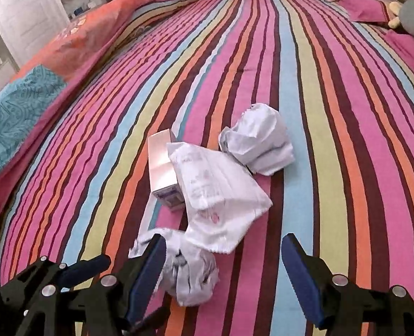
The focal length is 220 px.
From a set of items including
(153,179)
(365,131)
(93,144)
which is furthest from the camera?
(93,144)

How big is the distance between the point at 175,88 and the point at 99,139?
6.72 inches

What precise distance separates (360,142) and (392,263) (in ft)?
0.516

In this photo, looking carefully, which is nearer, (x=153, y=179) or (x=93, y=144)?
(x=153, y=179)

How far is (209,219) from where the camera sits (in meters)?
0.165

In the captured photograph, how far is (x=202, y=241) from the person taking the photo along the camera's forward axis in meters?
0.163

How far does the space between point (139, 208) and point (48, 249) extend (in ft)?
0.588

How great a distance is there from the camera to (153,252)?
0.094 meters

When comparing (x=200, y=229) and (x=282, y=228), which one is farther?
(x=282, y=228)

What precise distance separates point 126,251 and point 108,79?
1.619 feet

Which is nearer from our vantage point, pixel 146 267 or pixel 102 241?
pixel 146 267

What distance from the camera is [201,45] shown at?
503mm

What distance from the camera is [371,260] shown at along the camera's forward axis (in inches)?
5.91

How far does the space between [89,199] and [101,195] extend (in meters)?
0.024

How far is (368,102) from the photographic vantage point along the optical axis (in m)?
0.268

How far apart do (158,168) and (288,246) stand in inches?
6.12

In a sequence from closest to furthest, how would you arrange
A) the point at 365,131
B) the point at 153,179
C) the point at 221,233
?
the point at 221,233 < the point at 153,179 < the point at 365,131

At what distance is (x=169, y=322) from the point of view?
0.550 feet

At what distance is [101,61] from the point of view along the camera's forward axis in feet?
1.980

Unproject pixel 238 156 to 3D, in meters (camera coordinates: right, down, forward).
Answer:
(0.031, -0.012, 0.211)

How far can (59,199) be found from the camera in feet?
1.010

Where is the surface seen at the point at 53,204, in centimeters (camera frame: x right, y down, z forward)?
(-26.6, 5.7, 30.4)

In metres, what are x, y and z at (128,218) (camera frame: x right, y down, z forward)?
(-0.097, 0.060, 0.250)
